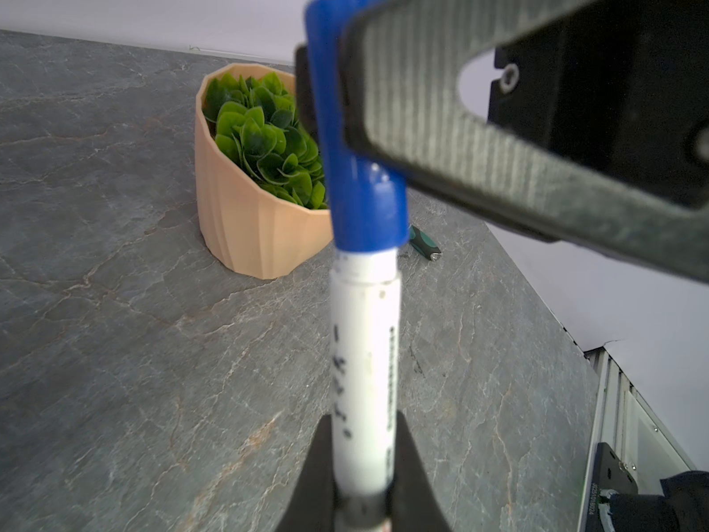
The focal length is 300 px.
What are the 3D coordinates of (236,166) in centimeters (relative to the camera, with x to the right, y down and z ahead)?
(-6.9, -5.4, 17.5)

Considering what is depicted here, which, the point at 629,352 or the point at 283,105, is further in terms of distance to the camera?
the point at 629,352

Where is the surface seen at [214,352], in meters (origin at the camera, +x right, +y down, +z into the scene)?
(-0.110, 0.063, 0.237)

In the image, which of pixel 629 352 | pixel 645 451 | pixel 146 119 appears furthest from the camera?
pixel 629 352

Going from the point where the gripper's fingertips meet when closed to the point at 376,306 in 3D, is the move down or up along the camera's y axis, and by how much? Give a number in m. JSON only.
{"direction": "up", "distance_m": 0.043}

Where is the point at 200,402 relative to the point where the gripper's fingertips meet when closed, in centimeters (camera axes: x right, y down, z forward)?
(-11.0, 4.2, 12.3)

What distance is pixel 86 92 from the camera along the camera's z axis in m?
0.282

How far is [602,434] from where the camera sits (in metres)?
0.458

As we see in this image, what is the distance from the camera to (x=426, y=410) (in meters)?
0.314

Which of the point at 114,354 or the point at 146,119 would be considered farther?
the point at 146,119

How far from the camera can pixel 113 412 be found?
19.2cm

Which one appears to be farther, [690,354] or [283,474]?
[690,354]

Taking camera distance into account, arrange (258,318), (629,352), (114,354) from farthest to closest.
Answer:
(629,352) → (258,318) → (114,354)

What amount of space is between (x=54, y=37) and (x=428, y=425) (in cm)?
51.6

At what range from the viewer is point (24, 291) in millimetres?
197

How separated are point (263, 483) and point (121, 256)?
192 mm

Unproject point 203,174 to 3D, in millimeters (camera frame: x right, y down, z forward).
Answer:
(-101, -57, 200)

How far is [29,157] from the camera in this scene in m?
0.233

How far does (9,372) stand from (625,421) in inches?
29.85

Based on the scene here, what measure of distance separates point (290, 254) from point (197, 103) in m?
0.110

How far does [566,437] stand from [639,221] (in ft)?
1.605

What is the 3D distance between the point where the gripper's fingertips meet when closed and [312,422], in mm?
174

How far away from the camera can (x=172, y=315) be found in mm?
234

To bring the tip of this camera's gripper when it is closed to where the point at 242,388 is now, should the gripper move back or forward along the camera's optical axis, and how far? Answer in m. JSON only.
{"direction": "forward", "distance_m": 0.140}

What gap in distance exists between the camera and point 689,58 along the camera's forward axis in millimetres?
50

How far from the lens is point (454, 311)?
1.347 feet

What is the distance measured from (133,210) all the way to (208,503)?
0.715 ft
